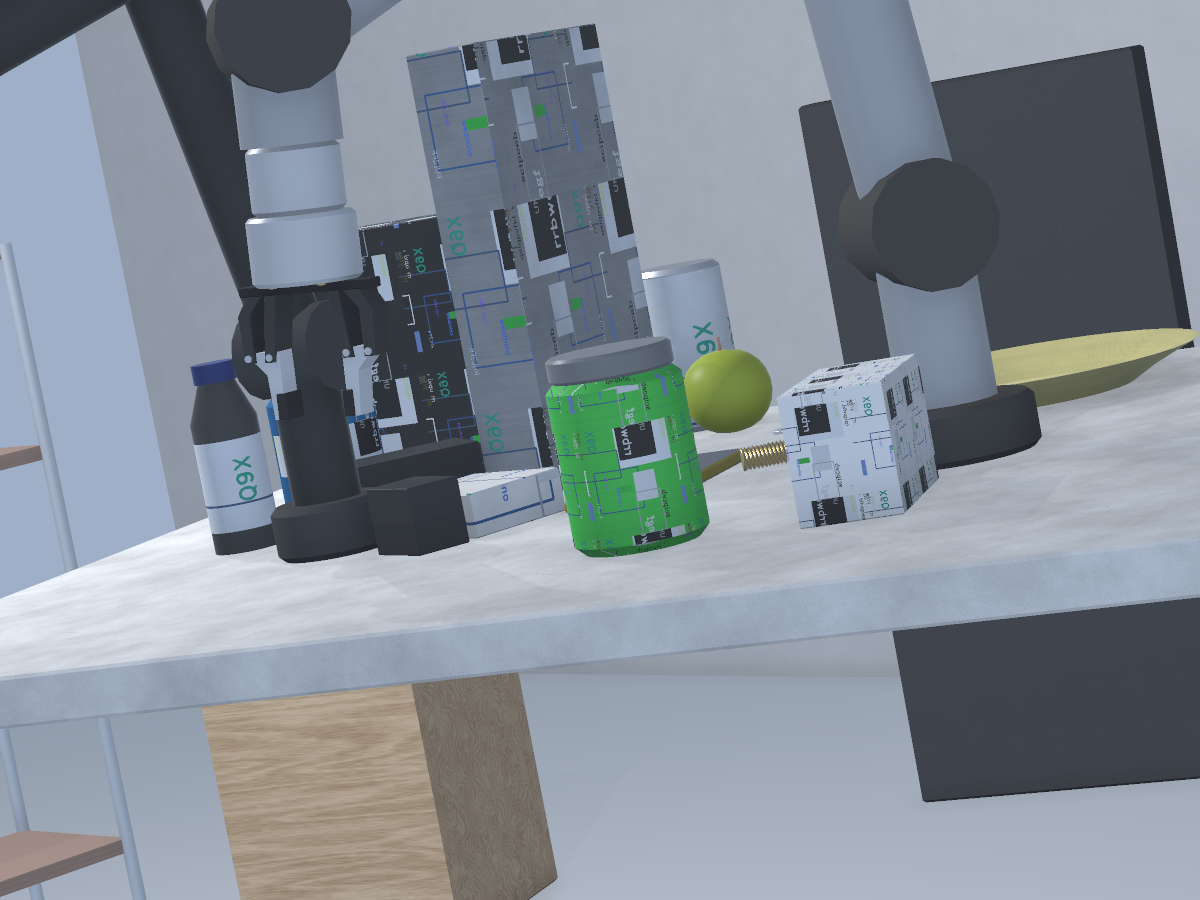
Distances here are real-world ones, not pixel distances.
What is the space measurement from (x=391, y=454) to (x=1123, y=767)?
8.771 feet

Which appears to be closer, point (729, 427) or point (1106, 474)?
point (1106, 474)

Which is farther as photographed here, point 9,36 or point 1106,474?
point 9,36

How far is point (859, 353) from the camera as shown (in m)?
4.88

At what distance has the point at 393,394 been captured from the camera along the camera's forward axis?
8.059 feet

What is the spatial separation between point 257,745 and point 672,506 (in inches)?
110.27

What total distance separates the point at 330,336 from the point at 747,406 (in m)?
0.39

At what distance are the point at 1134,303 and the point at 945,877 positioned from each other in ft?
2.74

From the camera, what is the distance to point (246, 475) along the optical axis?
2.31 meters

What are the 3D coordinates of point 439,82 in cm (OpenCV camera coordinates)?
(-10.8, -24.6, 230.0)

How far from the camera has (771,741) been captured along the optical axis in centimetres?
559.5

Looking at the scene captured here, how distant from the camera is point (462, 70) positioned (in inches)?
90.22

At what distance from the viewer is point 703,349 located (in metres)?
2.52

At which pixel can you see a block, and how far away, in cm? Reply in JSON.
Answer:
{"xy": [418, 515], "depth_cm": 213.0}

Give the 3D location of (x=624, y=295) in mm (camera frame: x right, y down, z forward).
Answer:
(18, -110, 2454)

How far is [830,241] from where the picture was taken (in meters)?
4.86

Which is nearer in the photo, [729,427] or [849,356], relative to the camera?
[729,427]

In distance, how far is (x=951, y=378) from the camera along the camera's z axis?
208.7cm
